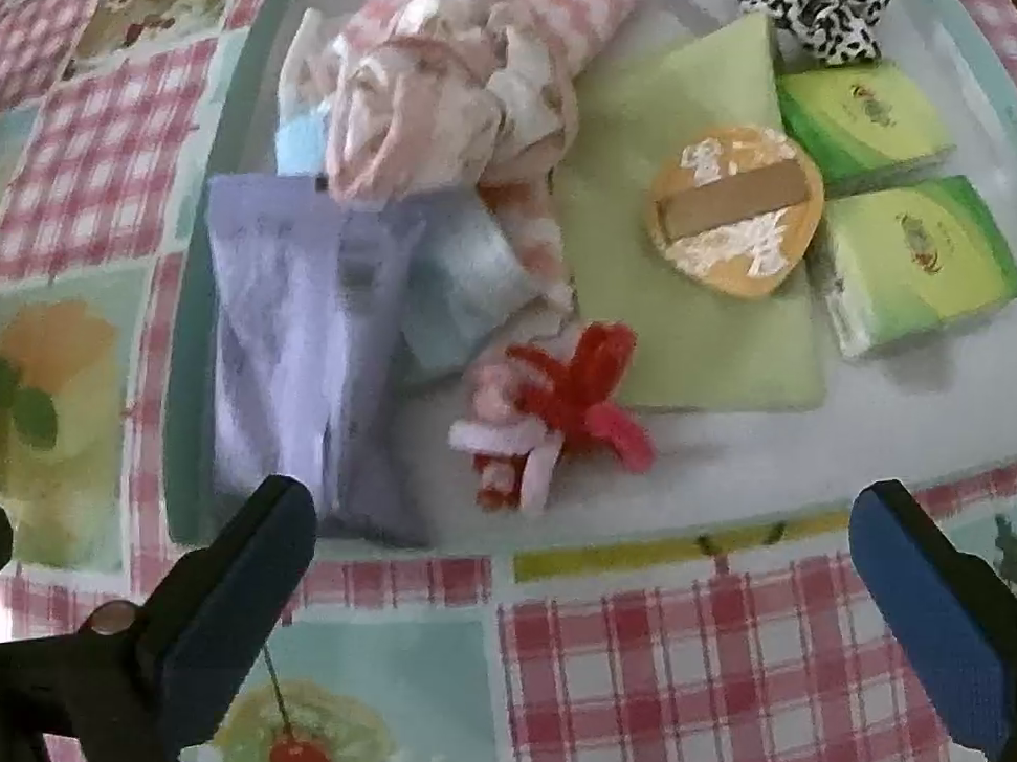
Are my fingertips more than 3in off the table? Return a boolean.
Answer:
false
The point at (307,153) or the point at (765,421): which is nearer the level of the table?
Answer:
the point at (765,421)
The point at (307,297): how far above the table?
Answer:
1.8in
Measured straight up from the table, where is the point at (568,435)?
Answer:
0.8in
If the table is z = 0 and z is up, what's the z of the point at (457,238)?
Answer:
1.6in
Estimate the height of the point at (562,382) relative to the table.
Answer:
0.9in
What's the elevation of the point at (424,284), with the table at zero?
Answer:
1.4in
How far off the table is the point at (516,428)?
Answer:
1.1in
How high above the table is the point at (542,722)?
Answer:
0.0in
